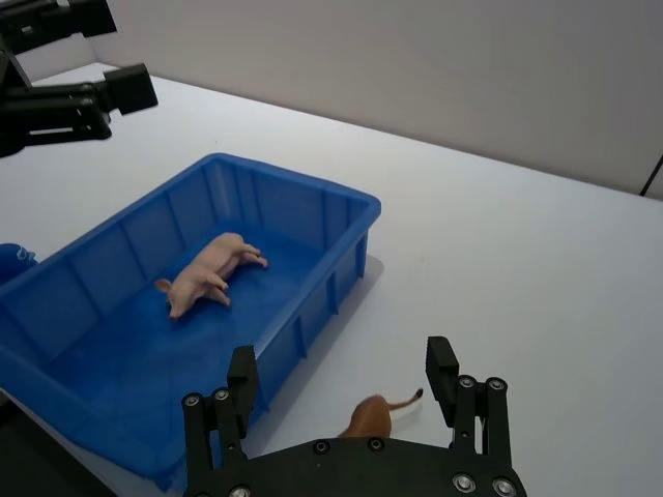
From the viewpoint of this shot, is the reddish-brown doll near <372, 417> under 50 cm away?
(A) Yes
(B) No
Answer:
A
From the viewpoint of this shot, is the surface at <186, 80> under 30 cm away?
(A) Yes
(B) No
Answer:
B
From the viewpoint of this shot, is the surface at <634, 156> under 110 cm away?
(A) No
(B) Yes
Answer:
B
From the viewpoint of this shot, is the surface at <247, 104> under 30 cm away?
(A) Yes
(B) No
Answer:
B
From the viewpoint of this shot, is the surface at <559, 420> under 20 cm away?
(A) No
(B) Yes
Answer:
A
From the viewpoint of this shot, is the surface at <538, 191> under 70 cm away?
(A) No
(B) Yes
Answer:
B
